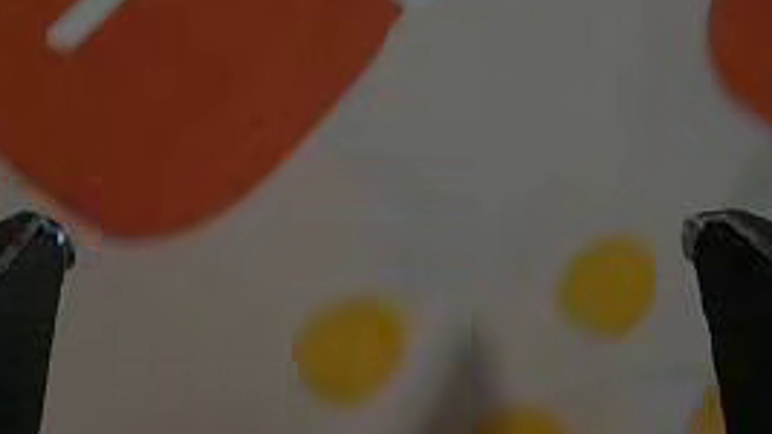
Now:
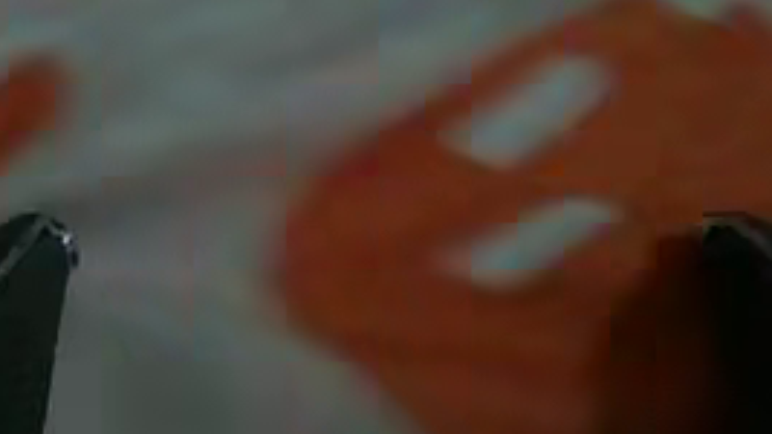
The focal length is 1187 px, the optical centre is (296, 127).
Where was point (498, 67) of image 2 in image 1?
out of view
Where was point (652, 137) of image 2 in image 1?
out of view
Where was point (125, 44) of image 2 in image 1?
out of view
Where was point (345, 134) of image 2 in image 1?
out of view
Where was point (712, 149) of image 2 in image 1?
out of view
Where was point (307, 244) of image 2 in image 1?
out of view
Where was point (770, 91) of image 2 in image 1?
out of view
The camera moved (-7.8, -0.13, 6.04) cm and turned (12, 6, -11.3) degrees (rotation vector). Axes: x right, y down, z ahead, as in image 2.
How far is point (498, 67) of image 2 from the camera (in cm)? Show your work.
In image 1: out of view, so can't triangulate
Depth ~ 13.6 cm
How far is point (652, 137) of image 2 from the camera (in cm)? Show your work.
In image 1: out of view, so can't triangulate
Depth ~ 12.8 cm
